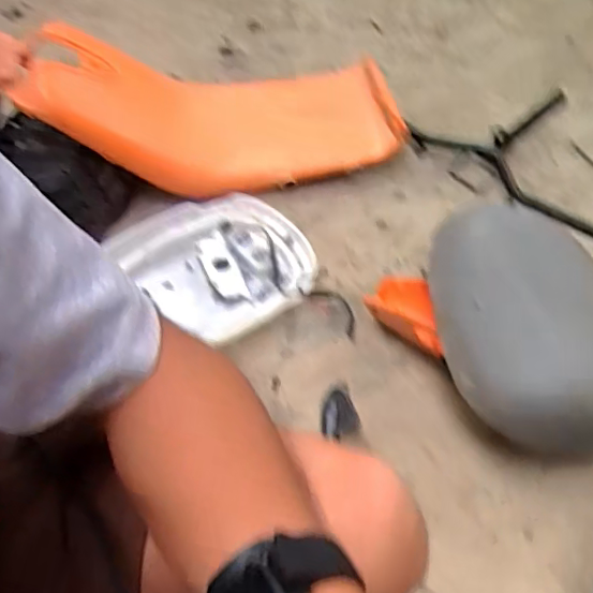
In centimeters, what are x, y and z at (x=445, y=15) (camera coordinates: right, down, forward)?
(34.7, -65.5, 145.8)

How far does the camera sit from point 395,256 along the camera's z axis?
40.98 inches

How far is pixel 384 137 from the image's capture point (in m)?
1.073

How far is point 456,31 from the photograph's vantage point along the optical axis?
4.683 ft

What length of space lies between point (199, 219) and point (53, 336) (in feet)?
2.489

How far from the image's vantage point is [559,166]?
118.7 centimetres

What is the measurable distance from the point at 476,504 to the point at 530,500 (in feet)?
0.229

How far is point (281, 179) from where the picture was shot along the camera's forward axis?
1125 millimetres

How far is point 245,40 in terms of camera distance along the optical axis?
139.6 centimetres

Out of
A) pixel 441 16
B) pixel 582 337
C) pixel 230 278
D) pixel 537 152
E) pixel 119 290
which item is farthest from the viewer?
pixel 441 16

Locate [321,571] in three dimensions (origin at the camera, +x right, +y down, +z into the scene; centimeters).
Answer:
(1.0, 10.9, 25.4)

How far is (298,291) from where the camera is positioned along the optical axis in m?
0.963

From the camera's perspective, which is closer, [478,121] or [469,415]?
[469,415]

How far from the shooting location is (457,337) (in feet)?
2.585

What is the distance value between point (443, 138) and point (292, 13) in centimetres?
52.6

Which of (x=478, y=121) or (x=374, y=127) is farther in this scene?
(x=478, y=121)

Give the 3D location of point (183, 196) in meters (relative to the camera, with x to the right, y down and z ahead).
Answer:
(-0.187, -0.166, 1.055)

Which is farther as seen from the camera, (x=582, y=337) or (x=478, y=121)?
(x=478, y=121)

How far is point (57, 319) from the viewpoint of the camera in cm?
29.5

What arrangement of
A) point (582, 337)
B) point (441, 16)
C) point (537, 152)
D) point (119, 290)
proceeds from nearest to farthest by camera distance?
point (119, 290) < point (582, 337) < point (537, 152) < point (441, 16)

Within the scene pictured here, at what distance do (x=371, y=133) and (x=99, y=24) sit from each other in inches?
28.23

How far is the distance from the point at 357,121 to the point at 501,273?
1.336 ft

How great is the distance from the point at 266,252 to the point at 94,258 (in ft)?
2.298
